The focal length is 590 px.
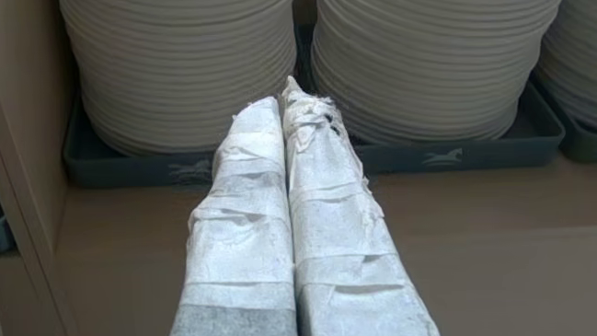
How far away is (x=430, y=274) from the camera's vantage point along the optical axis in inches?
24.80

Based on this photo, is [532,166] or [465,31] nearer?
[465,31]

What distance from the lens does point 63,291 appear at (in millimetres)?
573

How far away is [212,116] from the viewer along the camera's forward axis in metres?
0.575

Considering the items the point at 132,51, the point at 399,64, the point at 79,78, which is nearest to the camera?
the point at 132,51

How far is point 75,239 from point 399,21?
1.216 feet

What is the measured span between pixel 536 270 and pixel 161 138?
41.4cm

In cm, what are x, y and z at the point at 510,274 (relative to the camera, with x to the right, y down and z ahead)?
(21.8, 11.1, 65.0)

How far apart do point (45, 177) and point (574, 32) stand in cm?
56.1

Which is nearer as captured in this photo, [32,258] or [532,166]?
[32,258]

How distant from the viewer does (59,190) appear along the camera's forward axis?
0.567 m

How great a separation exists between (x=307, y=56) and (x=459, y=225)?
268mm

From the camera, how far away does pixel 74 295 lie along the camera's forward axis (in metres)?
0.582

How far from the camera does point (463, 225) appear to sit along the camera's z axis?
1.976 ft

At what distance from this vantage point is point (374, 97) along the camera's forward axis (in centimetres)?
61.0

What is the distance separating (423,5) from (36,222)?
0.397 m

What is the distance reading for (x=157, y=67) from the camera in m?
0.527

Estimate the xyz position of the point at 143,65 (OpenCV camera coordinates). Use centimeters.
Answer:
(-14.3, -9.4, 52.6)

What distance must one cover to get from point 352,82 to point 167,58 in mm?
196

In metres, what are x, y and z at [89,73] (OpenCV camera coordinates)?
(-0.206, -0.093, 0.556)

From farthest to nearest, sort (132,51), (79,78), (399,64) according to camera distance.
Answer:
(79,78) → (399,64) → (132,51)

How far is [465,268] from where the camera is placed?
0.632 meters

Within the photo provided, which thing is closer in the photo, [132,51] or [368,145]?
[132,51]
